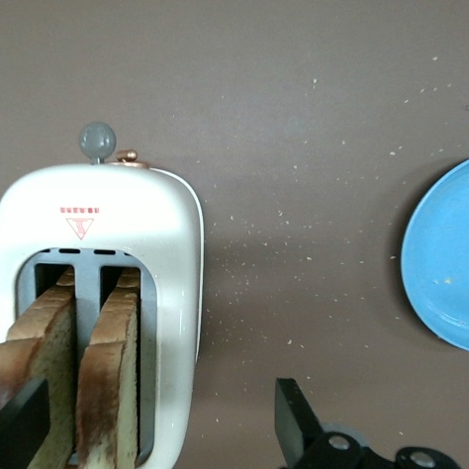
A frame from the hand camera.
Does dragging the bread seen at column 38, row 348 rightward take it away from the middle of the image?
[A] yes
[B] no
B
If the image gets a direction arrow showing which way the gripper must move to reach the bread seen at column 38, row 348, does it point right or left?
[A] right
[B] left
B
